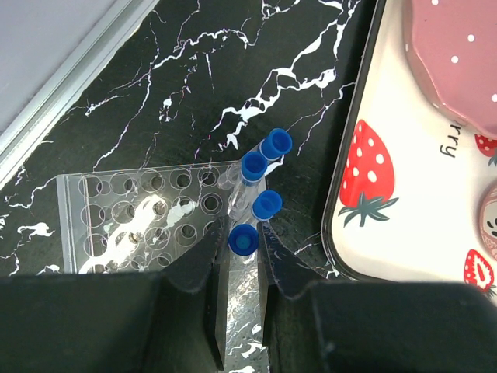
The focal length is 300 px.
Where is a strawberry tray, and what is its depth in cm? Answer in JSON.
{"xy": [415, 175], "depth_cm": 25.8}
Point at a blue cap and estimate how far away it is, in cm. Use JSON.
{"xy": [244, 236], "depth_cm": 13.4}
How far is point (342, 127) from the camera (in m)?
0.253
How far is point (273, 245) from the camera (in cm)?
11.0
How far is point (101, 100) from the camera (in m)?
0.225
